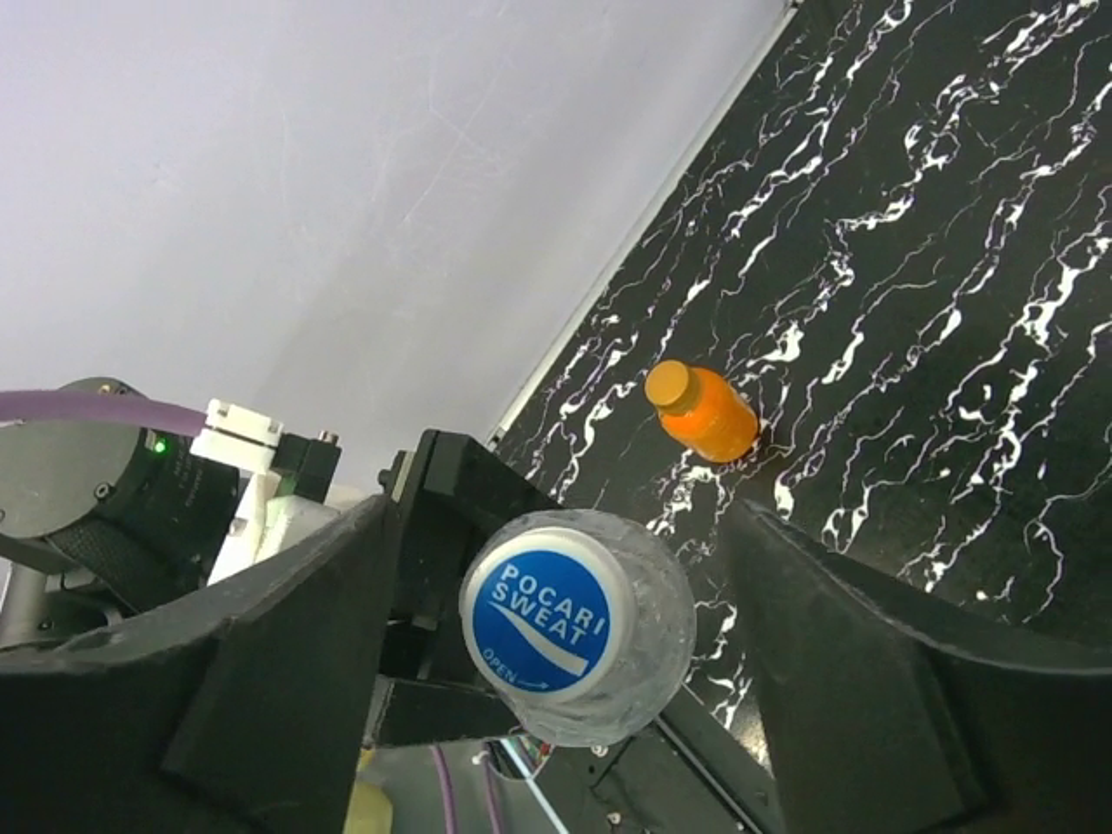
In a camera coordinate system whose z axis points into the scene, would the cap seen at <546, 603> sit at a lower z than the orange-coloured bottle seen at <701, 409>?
yes
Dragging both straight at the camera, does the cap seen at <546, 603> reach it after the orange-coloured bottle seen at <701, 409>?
no
